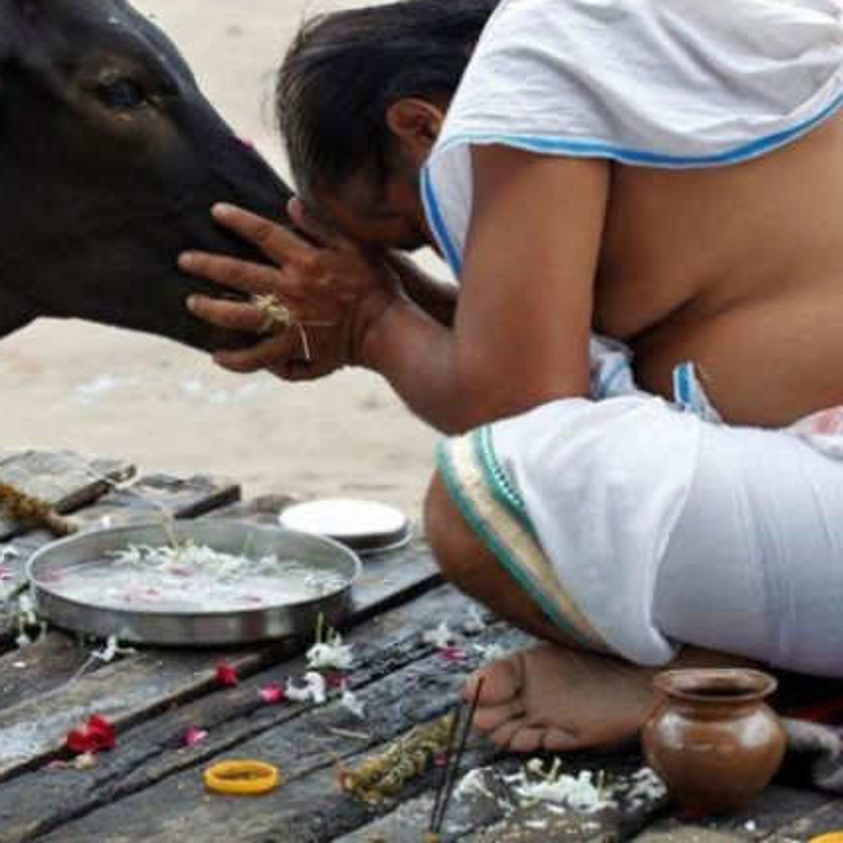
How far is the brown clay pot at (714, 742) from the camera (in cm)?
346.5
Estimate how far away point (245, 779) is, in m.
3.645
